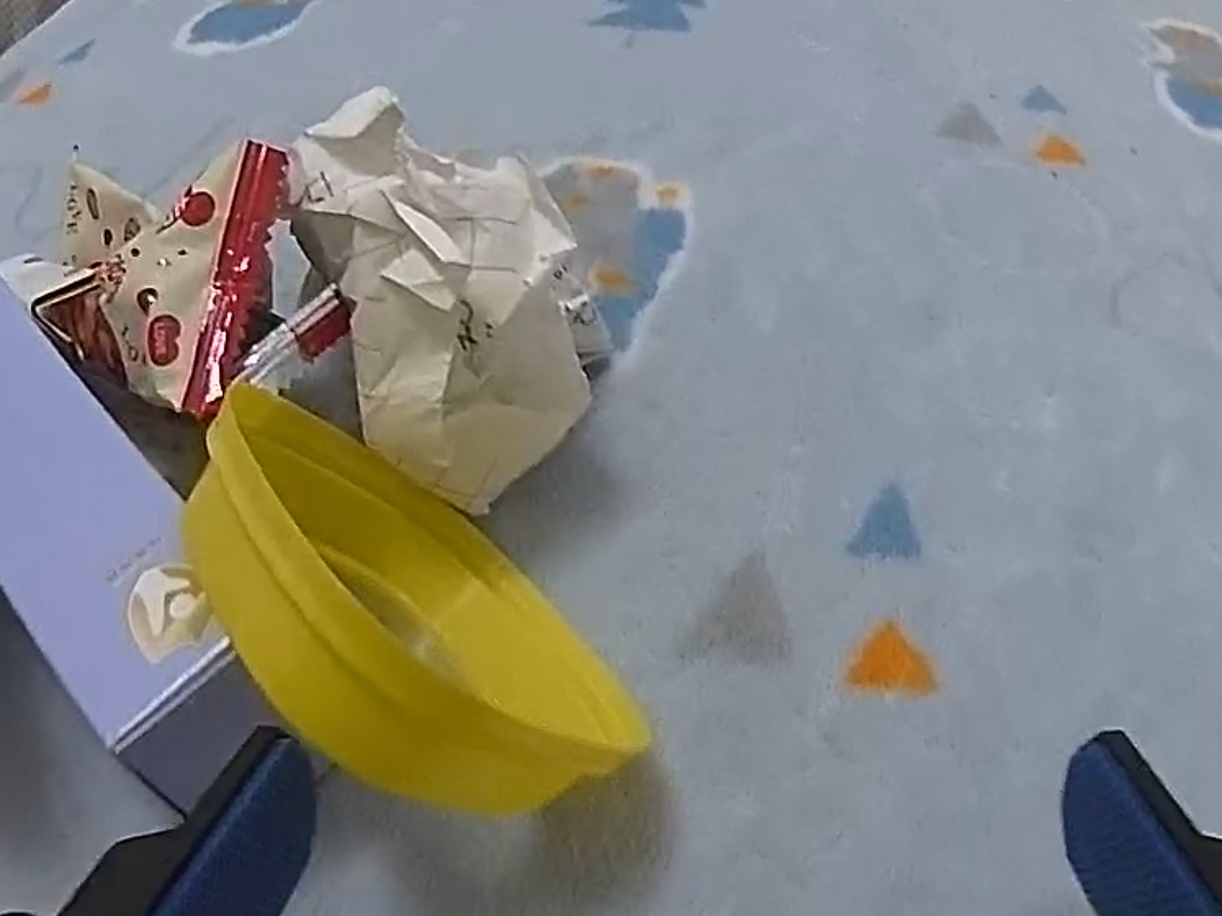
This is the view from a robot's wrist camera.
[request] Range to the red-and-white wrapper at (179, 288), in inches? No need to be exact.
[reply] approx. 6 in
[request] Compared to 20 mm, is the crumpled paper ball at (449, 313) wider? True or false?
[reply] true
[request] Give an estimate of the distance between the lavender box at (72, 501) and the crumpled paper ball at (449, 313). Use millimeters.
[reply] approx. 67 mm
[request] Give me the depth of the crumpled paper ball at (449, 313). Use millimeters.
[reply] approx. 149 mm
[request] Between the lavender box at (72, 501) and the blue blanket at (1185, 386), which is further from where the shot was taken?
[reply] the blue blanket
